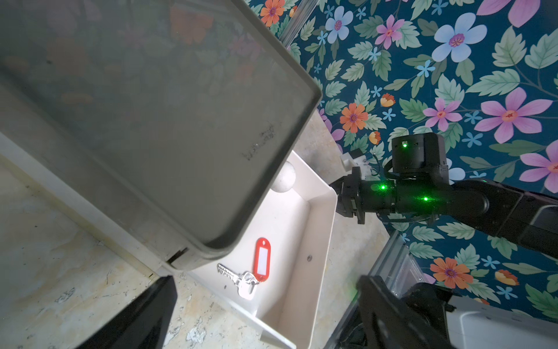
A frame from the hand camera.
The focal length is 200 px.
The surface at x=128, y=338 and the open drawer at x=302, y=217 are 26 cm apart.
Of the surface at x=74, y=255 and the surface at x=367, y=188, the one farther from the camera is the surface at x=367, y=188.
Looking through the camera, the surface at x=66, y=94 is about 8 cm away.
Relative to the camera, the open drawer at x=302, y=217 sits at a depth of 31 cm.
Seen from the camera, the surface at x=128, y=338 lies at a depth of 7 cm.
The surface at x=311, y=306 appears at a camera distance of 22 cm.
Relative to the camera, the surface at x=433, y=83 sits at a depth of 50 cm.
